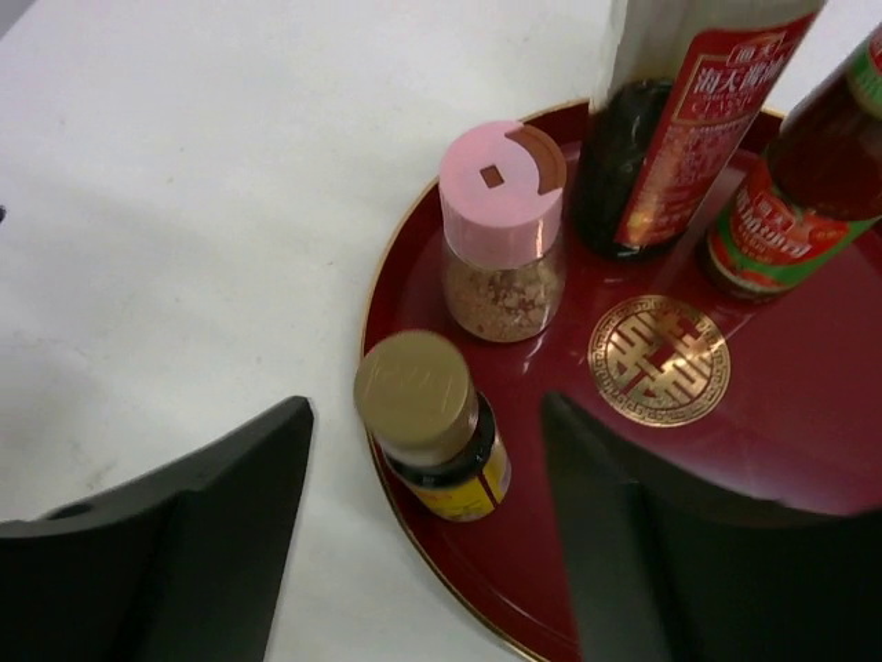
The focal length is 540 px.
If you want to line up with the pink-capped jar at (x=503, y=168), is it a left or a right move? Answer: right
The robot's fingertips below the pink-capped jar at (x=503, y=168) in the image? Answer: Yes.
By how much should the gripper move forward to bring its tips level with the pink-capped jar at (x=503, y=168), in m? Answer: Roughly 0.092m.
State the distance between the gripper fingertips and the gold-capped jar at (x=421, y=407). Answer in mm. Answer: Around 2mm, I'd say.
